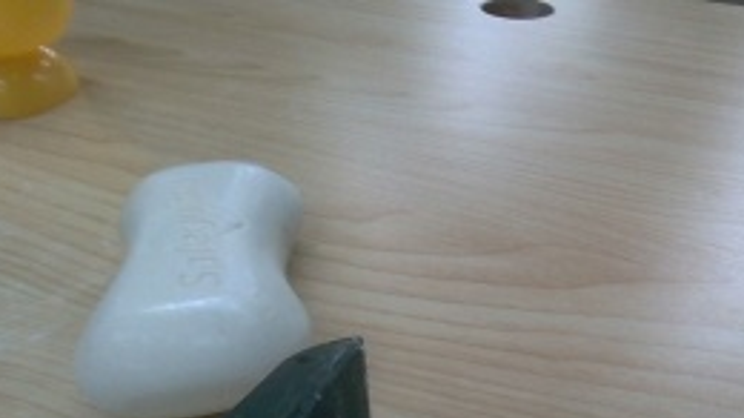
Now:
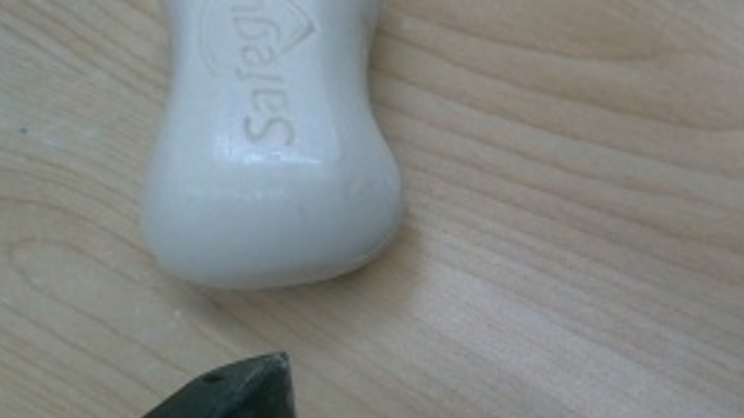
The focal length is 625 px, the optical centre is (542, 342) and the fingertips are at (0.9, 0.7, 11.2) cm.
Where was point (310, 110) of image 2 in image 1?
[236, 266]
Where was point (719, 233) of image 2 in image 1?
[586, 352]
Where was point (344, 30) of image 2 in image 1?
[268, 229]
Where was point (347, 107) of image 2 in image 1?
[266, 269]
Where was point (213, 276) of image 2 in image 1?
[136, 399]
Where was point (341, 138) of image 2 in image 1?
[260, 282]
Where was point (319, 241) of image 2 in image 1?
[235, 357]
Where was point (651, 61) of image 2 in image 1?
[515, 252]
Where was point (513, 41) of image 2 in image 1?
[405, 250]
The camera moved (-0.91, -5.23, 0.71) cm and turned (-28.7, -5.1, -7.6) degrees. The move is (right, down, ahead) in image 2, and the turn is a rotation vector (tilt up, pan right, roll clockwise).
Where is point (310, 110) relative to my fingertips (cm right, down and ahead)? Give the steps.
In image 1: (236, 266)
Lens distortion: small
Corrected for the turn = (236, 266) rotated by (28.7, 5.1, 7.6) degrees = (279, -142)
Parallax in y = -142 - 110 = -252 px
Pixels from centre = -142 - 342 = -484 px
Depth = (focal length * move down - pixels from centre * move ahead) / parallax = (625 * (-5.23) - (-484) * 0.71) / (-252) = (-3268.75 - (-343.64)) / (-252) = -2925.11 / (-252) = 11.6 cm
Right of the camera = (x - centre x) * depth / focal length = (310 - 542) * 11.6 / 625 = -4.3 cm
Down from the camera = (y - centre y) * depth / focal length = (110 - 342) * 11.6 / 625 = -4.3 cm
From the fingertips = (right, down, depth) - fingertips = (-4.3, -4.3, 11.6) - (0.9, 0.7, 11.2) = (-5.2, -5.0, 0.4) cm
If I closed now, would that point be between the fingertips? no
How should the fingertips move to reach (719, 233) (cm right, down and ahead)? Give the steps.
In image 1: (586, 352)
Lens distortion: small
Corrected for the turn = (586, 352) rotated by (28.7, 5.1, 7.6) degrees = (674, 23)
Parallax in y = 23 - 233 = -210 px
Pixels from centre = 23 - 342 = -319 px
Depth = (focal length * move down - pixels from centre * move ahead) / parallax = (625 * (-5.23) - (-319) * 0.71) / (-210) = (-3268.75 - (-226.49)) / (-210) = -3042.26 / (-210) = 14.5 cm
Right of the camera = (x - centre x) * depth / focal length = (719 - 542) * 14.5 / 625 = 4.1 cm
Down from the camera = (y - centre y) * depth / focal length = (233 - 342) * 14.5 / 625 = -2.5 cm
From the fingertips = (right, down, depth) - fingertips = (4.1, -2.5, 14.5) - (0.9, 0.7, 11.2) = (3.2, -3.2, 3.3) cm
If I closed now, would that point be between the fingertips? no
